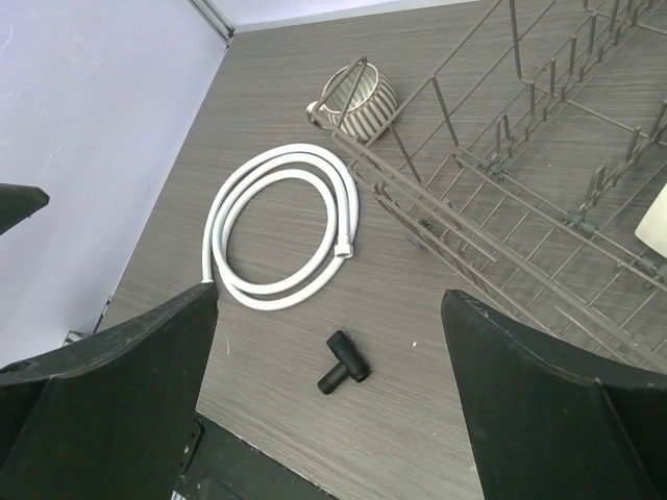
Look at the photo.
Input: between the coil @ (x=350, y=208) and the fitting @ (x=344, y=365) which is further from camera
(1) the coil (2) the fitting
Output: (1) the coil
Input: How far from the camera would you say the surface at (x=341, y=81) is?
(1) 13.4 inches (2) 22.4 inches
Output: (2) 22.4 inches
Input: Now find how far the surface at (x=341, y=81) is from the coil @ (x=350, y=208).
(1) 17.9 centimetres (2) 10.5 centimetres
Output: (1) 17.9 centimetres
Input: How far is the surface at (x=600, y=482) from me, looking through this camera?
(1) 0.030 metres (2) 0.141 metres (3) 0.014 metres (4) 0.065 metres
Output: (4) 0.065 metres
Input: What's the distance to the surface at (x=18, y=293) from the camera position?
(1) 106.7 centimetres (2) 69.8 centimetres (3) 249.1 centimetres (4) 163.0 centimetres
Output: (2) 69.8 centimetres
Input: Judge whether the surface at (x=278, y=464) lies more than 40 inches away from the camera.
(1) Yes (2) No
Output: (2) No
